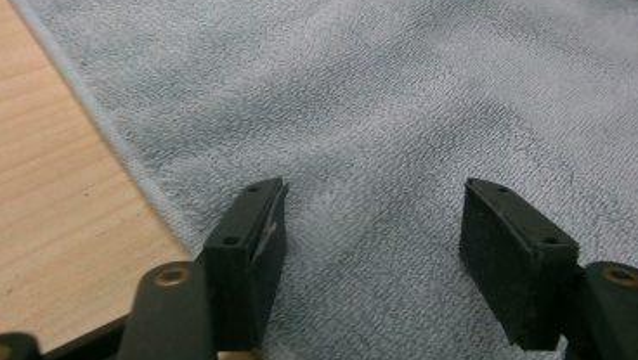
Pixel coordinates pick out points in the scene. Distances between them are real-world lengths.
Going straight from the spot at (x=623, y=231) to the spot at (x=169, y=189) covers 5.5in.
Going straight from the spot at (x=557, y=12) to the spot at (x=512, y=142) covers 4.1in.
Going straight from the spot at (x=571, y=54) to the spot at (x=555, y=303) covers 6.0in.
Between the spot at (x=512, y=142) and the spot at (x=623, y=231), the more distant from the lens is the spot at (x=512, y=142).
